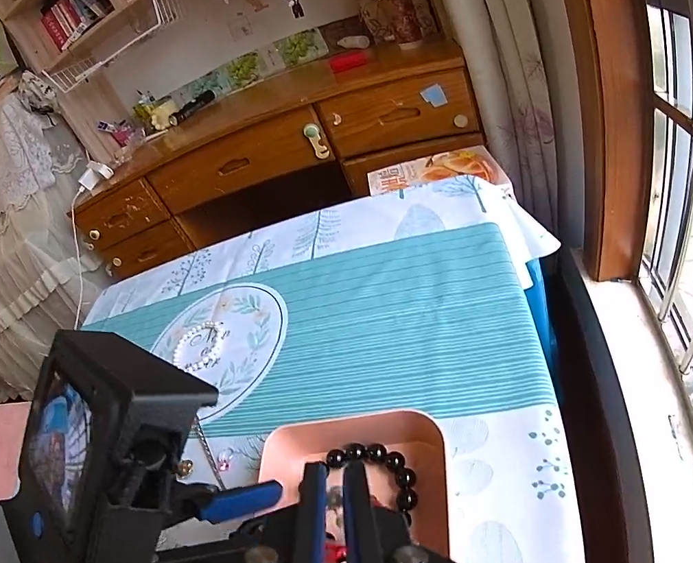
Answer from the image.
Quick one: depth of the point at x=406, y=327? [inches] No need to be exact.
15 inches.

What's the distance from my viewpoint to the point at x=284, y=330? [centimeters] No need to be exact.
43 centimeters.

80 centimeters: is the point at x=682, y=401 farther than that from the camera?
No.

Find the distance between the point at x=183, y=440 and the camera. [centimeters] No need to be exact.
11 centimeters.

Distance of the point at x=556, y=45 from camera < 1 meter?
Yes.

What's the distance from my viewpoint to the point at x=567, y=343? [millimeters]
928 millimeters.

